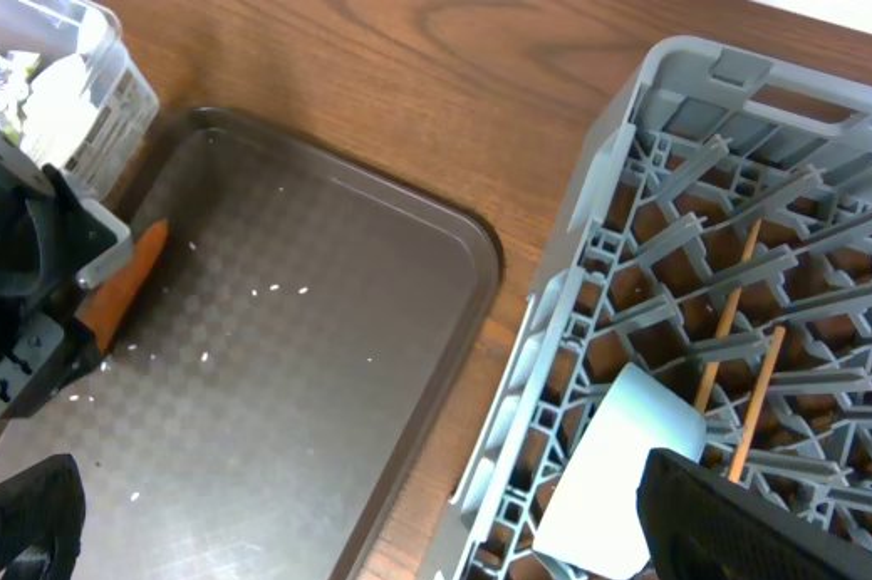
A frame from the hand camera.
Operator: Sideways adjustment for the tray at (242, 426) (cm)? Number only. Use signs: + is left.
Robot: +9.0
Operator: How far should I advance the hand so its fingertips are level with the wooden chopstick at (778, 329) (cm)? Number only.
Robot: 24.6
Operator: To get my fingers lined up with the wooden chopstick at (778, 329), which way and how far do I move sideways (cm)? Number only. Use signs: + is left.
Robot: -27.3
Operator: How much does the wrist need to advance for the fingertips to be even with the tray at (242, 426) (cm)? Number only.
Robot: 25.4
